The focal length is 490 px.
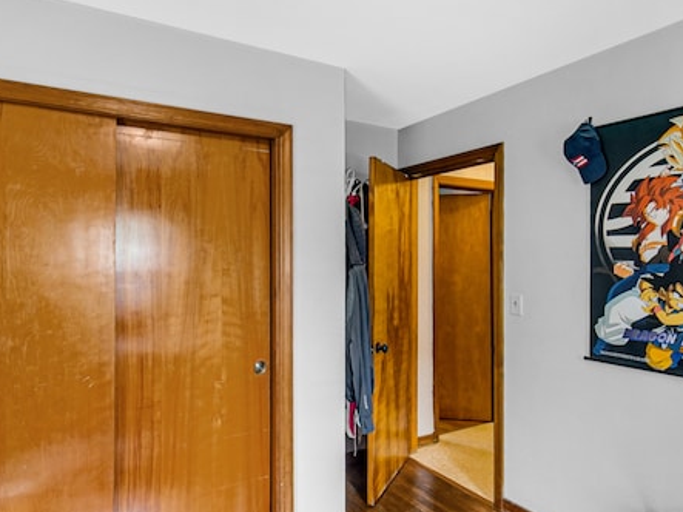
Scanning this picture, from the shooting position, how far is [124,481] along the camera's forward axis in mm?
1916

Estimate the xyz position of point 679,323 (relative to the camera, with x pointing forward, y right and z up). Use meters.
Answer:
(2.05, 1.35, -0.28)

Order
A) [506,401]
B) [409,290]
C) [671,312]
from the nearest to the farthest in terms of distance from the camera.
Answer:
[671,312], [506,401], [409,290]

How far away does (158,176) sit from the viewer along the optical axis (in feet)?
6.79

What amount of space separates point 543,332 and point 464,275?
6.36 ft

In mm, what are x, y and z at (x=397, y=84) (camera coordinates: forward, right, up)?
(2749, 288, 908)

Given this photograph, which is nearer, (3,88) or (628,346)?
(3,88)

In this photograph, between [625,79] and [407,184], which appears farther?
[407,184]

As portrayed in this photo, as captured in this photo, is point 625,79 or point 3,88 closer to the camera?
point 3,88

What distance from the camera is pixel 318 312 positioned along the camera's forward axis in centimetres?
237

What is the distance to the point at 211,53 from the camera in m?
2.16

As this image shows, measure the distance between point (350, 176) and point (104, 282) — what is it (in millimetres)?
1665

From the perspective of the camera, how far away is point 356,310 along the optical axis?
105 inches

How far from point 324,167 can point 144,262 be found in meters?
0.96

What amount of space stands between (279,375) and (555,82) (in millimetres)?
1980

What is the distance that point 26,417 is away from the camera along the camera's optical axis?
67.1 inches

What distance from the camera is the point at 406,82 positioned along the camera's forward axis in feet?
8.95

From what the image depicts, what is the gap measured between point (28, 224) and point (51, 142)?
320 mm

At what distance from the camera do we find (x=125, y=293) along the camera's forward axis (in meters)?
1.96

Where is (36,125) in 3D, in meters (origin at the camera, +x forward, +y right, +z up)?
(1.80, -1.13, 0.48)

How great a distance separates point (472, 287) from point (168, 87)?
3248mm

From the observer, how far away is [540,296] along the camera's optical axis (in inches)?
103

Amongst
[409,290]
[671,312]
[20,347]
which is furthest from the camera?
[409,290]
